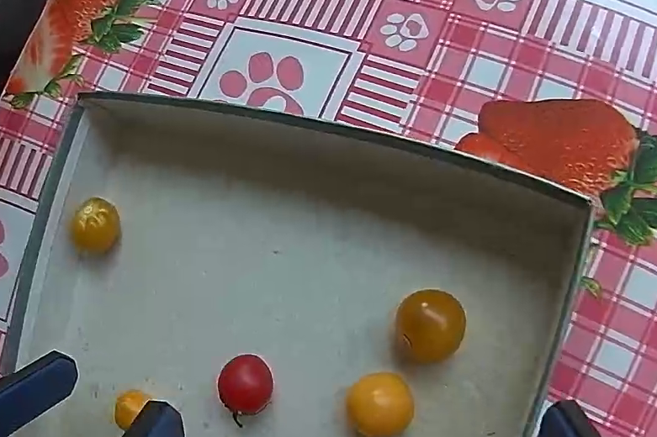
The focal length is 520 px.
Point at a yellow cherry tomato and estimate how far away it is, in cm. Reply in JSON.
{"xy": [379, 401], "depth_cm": 15.9}
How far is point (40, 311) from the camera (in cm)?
21.2
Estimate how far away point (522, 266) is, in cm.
16.7
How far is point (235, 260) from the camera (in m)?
0.198
